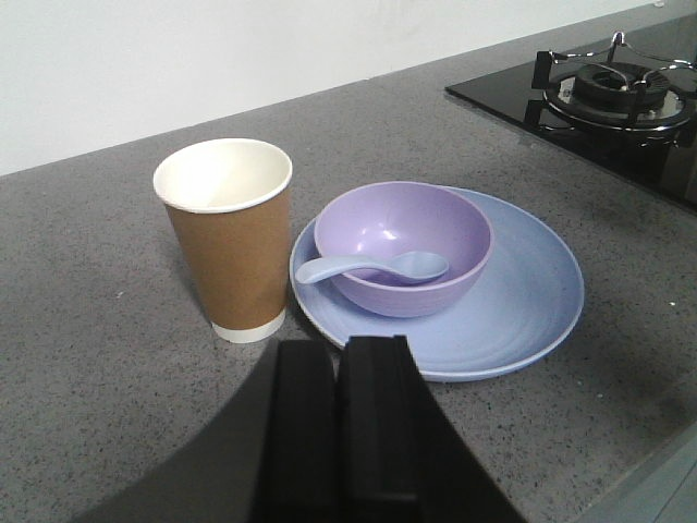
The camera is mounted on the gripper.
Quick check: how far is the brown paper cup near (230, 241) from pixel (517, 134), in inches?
Best guess: 18.1 inches.

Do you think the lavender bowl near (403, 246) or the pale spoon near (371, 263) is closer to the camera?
That would be the pale spoon.

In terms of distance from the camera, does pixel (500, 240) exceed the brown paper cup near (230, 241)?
yes

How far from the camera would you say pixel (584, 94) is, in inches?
It's 27.1 inches away.

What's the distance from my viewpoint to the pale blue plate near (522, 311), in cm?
That's 41.6 centimeters.

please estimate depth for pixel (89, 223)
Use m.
Depth: 0.539 meters.

